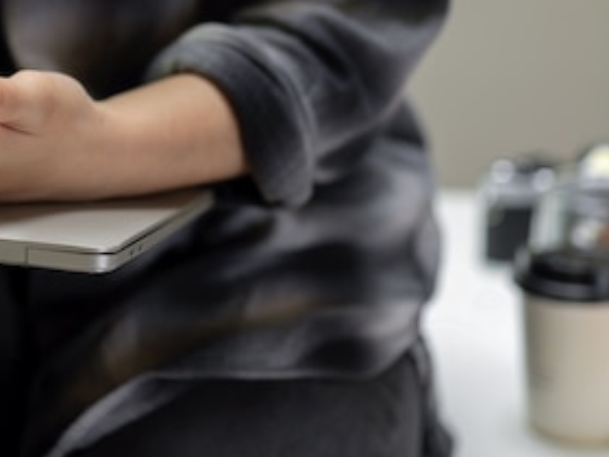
> If I drew a straight line from the takeaway coffee cup @ (581, 340) to the point at (27, 120), how long would it be, in metres? Just the number.
0.53
> If I drew a straight line from the point at (48, 51) to the point at (112, 347), how long would it be, in metres? Just the number.
0.17
> The takeaway coffee cup @ (581, 340) is how far from the camera, in metres? Just the number.
1.52
